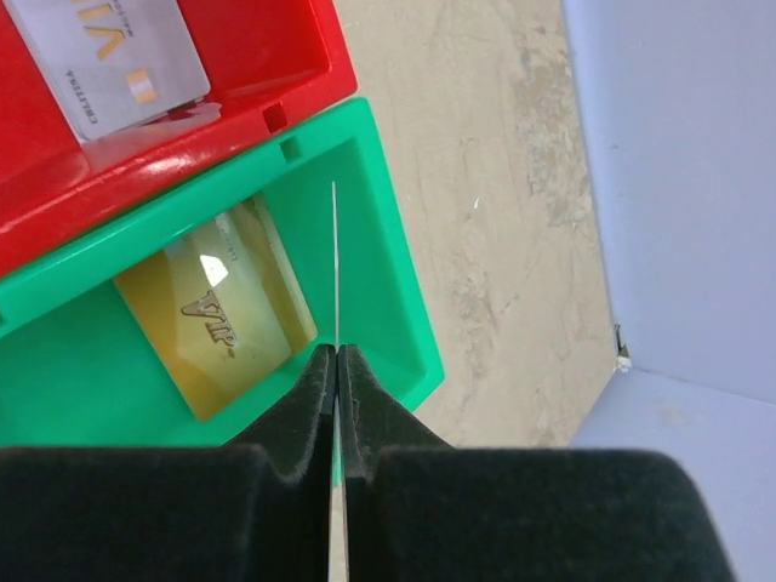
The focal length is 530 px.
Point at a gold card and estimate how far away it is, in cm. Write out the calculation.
Pixel: (212, 294)
Edges: (156, 351), (292, 270)
Span in the image = √((292 - 156)² + (351 - 270)²) = 158 px
Actual span ≈ 6.9 cm
Depth = focal length × actual span / span in the image = 530 × 6.9 / 158 = 23.1 cm
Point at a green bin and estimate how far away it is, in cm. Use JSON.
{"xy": [27, 369], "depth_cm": 18.8}
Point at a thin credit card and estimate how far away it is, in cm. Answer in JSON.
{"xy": [112, 49], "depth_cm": 18.7}
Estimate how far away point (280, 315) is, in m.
0.245
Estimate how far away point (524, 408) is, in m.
0.437
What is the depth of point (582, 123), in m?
0.426
